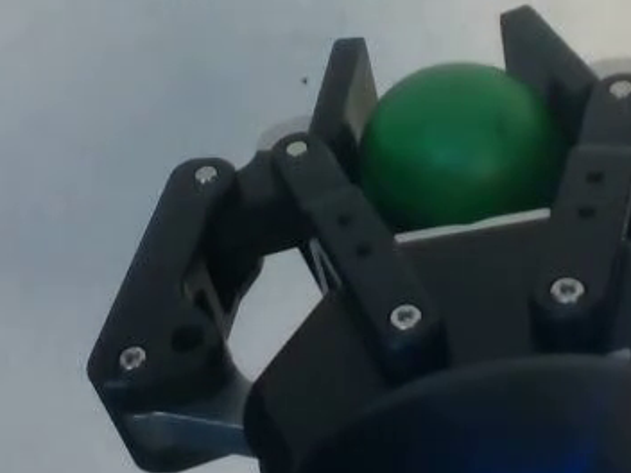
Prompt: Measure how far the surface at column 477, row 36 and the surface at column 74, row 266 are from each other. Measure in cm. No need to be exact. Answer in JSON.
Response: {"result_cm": 20}

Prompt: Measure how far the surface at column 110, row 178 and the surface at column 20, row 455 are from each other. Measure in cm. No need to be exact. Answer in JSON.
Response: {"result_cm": 20}

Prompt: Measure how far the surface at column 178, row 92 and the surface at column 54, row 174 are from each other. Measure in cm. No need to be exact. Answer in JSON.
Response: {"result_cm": 7}

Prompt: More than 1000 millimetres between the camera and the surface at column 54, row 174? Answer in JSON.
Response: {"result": false}

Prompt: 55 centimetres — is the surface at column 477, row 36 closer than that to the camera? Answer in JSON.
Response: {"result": true}

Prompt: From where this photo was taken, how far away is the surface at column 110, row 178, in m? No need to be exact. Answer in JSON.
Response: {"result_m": 0.43}

